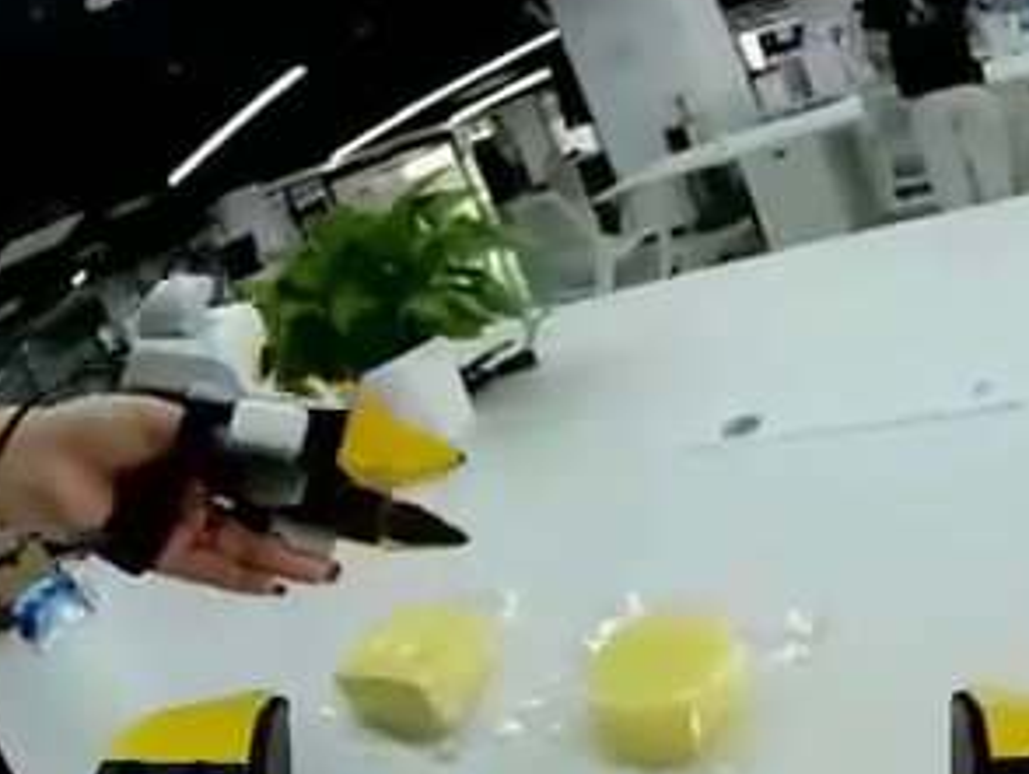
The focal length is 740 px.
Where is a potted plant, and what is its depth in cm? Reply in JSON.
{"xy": [372, 302], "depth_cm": 79.5}
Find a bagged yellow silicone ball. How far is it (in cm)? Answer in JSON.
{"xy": [666, 670], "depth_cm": 33.5}
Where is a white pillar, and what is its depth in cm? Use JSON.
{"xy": [652, 50], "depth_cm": 534.4}
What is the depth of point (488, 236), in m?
0.900
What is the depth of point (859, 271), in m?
0.918
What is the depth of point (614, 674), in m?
0.350
